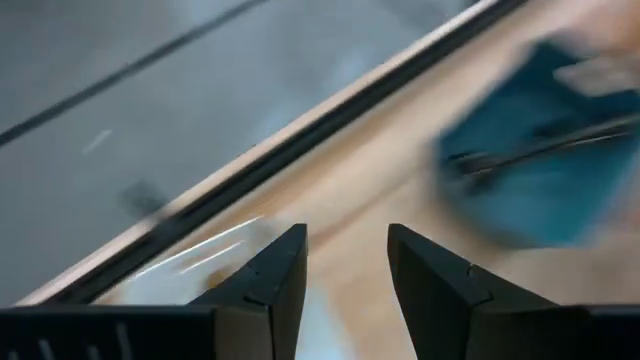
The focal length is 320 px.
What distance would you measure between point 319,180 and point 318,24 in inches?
56.07

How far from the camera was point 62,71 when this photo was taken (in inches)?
61.76

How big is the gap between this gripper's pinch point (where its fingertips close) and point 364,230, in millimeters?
222

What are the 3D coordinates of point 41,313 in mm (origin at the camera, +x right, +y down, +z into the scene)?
(-30, 14, 34)

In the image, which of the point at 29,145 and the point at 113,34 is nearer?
the point at 29,145

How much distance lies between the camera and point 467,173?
315 millimetres

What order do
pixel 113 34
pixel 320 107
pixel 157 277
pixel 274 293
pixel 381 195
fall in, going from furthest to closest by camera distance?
pixel 113 34
pixel 320 107
pixel 381 195
pixel 157 277
pixel 274 293

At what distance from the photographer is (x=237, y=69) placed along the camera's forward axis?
4.878 ft

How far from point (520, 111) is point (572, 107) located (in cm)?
5.4

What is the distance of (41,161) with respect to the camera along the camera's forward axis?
1.384m

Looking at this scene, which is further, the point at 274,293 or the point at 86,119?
the point at 86,119

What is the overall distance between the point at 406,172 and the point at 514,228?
0.373 feet

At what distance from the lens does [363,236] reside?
32.5 centimetres

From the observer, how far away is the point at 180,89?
4.818 feet

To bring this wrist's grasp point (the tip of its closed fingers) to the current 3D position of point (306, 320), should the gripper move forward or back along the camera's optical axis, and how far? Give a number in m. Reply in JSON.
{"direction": "forward", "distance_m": 0.190}

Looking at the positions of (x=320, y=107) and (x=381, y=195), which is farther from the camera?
(x=320, y=107)

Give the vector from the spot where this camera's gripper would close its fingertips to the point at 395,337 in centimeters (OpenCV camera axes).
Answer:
(5.6, 12.0, 18.0)

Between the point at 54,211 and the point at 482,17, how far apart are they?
5.221 feet

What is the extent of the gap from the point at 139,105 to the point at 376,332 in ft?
5.025

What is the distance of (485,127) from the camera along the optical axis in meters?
0.351

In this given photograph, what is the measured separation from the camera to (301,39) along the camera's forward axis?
1.527 m

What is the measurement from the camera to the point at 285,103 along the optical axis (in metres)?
1.398

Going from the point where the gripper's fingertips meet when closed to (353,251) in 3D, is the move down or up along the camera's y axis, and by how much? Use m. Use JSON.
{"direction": "down", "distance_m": 0.049}

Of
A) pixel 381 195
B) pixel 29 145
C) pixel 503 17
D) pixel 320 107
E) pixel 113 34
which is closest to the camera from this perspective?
pixel 381 195

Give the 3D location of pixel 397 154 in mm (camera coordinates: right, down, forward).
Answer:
(83, -31, 355)

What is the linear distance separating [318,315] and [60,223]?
4.657 ft

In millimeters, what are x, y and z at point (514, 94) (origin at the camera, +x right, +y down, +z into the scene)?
(210, -96, 350)
